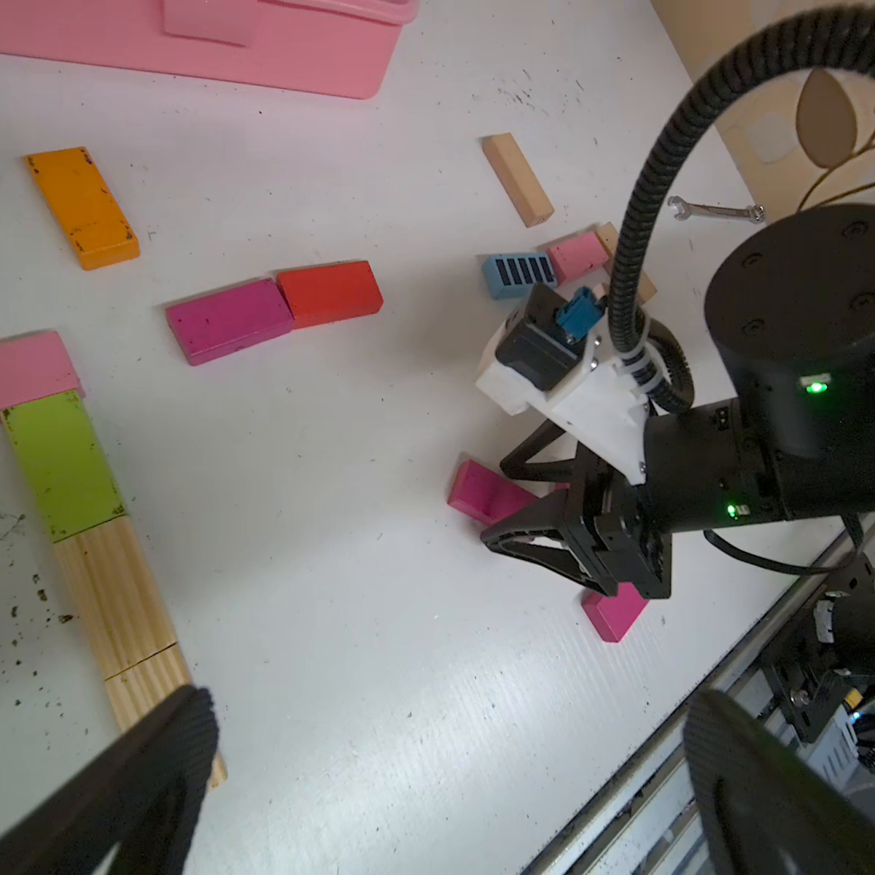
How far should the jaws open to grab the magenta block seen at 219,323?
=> ~1.3 inches
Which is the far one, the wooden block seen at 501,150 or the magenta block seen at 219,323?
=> the wooden block
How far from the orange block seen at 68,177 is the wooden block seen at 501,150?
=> ~11.8 inches
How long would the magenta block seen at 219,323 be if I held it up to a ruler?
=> ~2.4 inches
